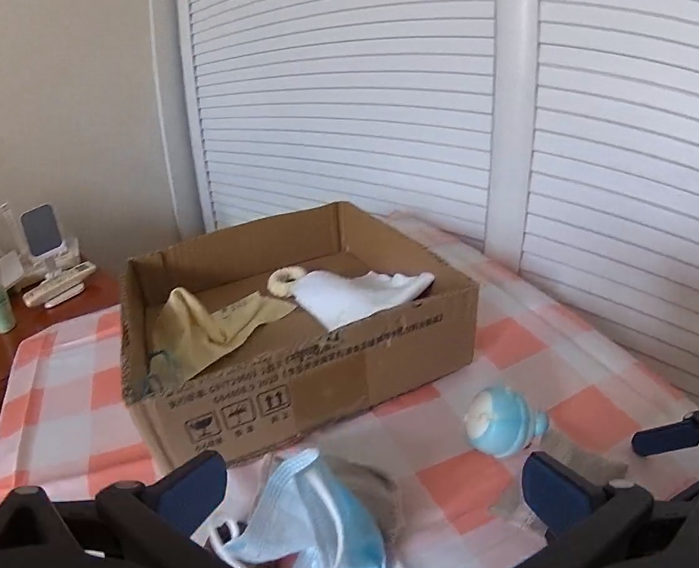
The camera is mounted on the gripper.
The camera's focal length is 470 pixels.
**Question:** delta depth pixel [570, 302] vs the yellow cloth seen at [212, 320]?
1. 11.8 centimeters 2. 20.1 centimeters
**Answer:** 1

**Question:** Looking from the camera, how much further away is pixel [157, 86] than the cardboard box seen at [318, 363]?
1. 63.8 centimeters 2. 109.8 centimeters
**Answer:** 1

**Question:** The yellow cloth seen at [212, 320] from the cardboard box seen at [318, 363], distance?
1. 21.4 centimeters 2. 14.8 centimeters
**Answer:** 2

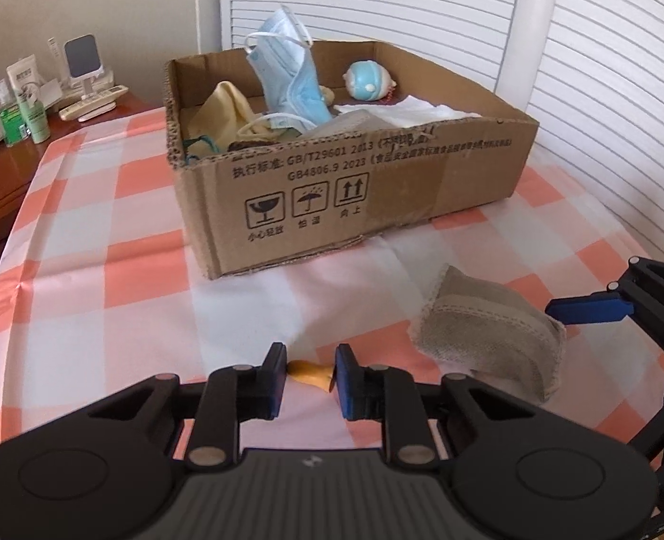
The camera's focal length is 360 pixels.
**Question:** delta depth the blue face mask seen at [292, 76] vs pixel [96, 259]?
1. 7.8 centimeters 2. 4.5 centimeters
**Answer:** 1

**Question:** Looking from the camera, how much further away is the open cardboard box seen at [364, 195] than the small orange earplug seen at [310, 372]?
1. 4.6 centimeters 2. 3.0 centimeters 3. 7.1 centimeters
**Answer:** 1

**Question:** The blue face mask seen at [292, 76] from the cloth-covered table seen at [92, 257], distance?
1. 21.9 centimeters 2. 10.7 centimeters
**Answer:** 1

